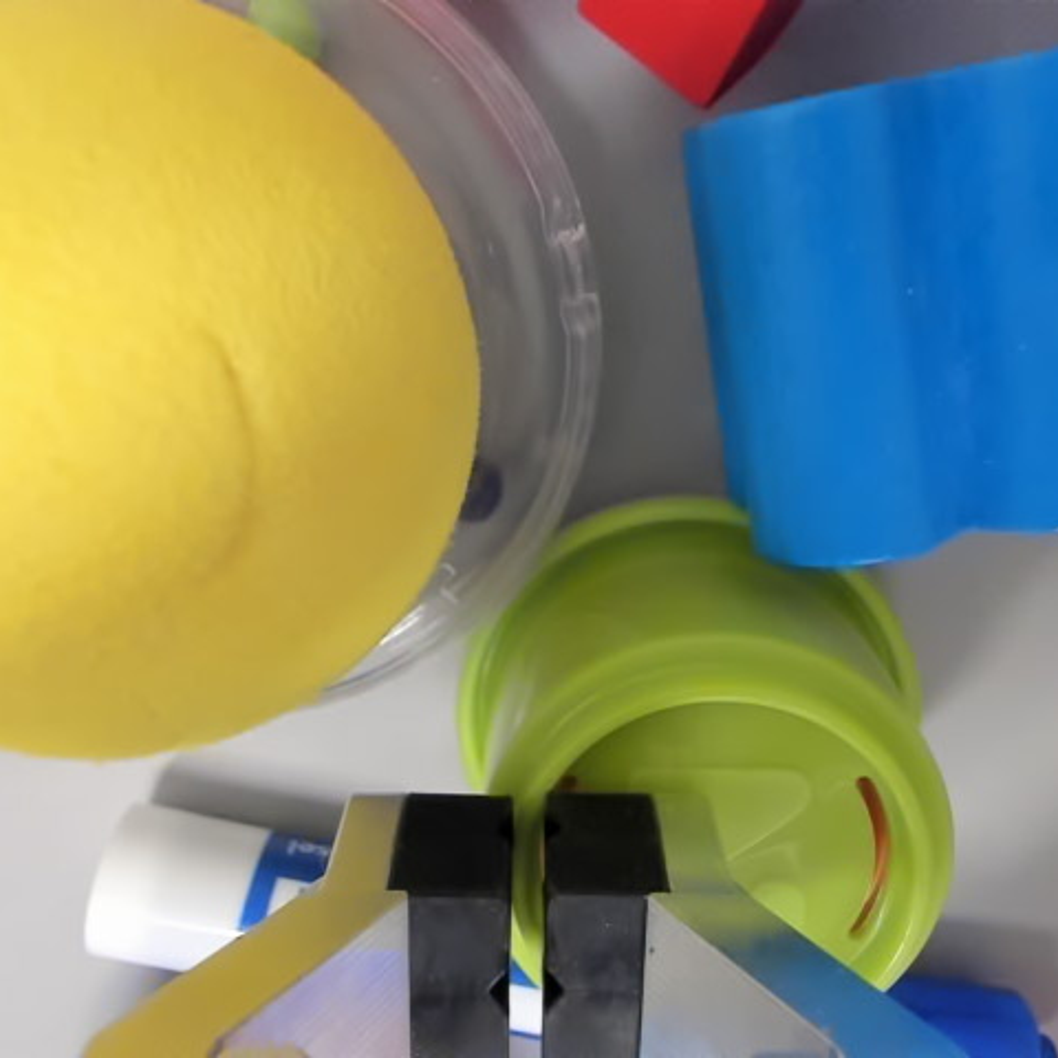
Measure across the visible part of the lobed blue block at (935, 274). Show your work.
Real span: about 4.0 cm
Edges: (909, 80), (971, 532)
Span in the image = sqrt((971 - 909)^2 + (532 - 80)^2) = 456 px
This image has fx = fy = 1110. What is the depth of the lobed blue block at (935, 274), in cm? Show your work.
Depth = focal length * real span / span in the image = 1110 * 4.0 / 456 = 9.7 cm
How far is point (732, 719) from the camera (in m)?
0.107
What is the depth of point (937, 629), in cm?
14.0
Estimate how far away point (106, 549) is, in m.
0.075
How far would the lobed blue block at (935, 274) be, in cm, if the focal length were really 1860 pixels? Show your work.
Depth = focal length * real span / span in the image = 1860 * 4.0 / 456 = 16.3 cm
